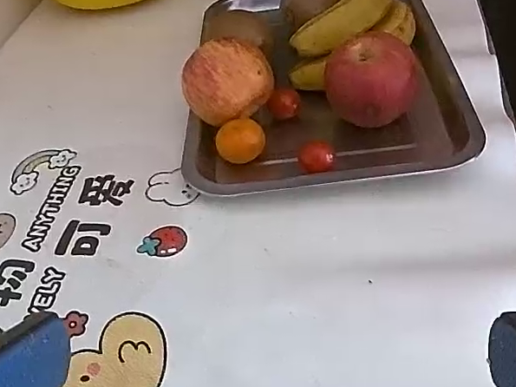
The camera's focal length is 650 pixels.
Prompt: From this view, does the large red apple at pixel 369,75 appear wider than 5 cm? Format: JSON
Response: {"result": true}

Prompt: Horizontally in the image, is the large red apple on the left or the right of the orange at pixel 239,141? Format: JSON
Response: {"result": "right"}

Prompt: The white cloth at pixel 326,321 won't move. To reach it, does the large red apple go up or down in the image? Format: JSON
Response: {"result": "down"}

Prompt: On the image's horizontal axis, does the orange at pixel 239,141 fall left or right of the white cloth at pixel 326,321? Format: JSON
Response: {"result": "left"}

